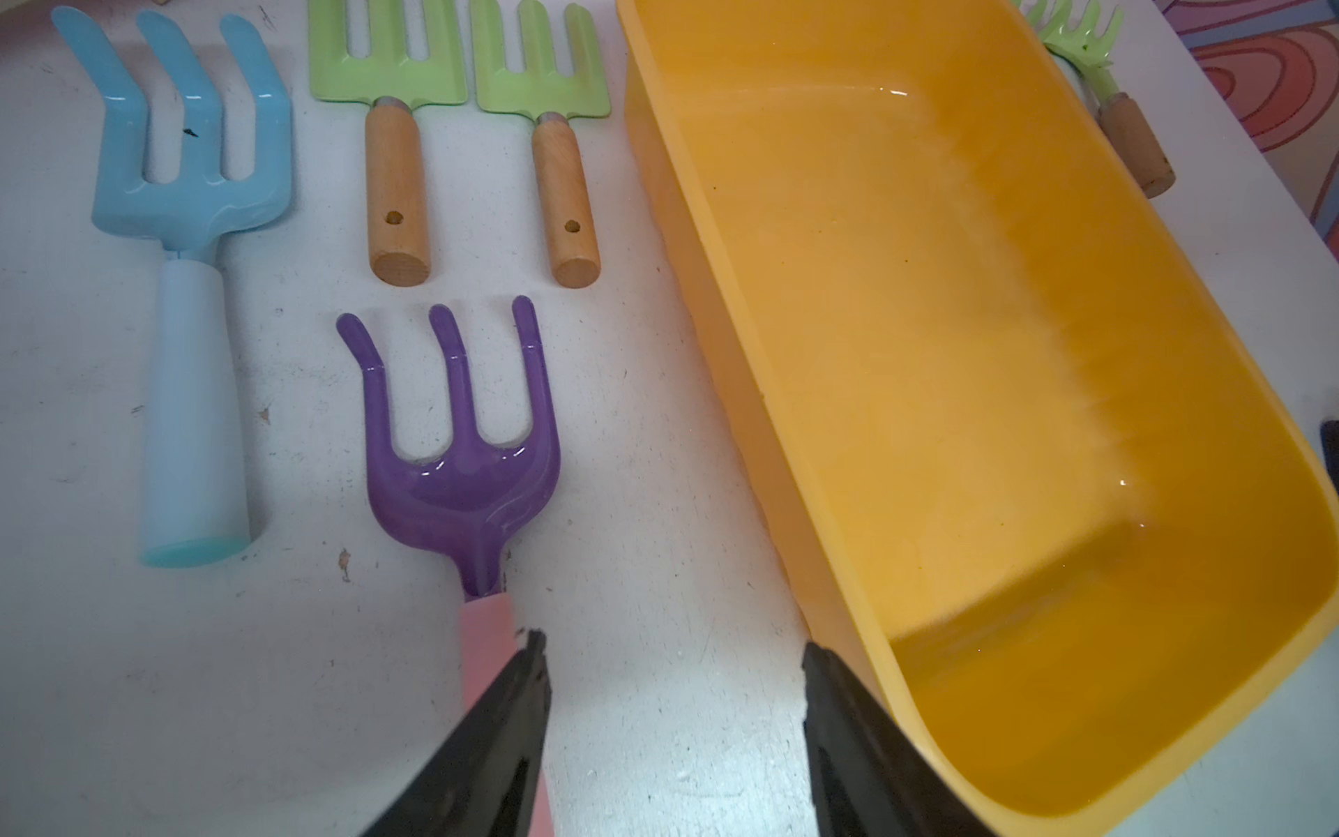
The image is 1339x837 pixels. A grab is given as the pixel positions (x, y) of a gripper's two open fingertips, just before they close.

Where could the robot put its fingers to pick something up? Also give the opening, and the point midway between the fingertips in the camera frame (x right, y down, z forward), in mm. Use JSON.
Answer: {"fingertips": [[338, 306], [390, 392]], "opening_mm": 42, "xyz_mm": [-123, -24, 188]}

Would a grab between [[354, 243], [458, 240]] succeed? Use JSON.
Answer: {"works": true}

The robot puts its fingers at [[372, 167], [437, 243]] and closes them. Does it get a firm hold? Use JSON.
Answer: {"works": false, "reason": "too_narrow"}

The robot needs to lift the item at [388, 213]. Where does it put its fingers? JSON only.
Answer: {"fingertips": [[348, 202], [455, 199]]}

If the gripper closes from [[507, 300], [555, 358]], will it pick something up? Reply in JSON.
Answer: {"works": true}

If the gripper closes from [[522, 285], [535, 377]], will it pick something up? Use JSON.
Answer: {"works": true}

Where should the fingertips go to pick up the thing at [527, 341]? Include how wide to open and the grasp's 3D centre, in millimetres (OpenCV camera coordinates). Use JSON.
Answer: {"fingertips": [[492, 341], [561, 321]], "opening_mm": 31, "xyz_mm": [-62, -34, 206]}

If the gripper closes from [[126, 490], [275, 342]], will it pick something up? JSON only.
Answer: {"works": true}

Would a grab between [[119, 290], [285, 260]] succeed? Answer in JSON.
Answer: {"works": false, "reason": "off_balance"}

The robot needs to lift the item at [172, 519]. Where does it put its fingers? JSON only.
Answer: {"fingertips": [[133, 423], [280, 394]]}

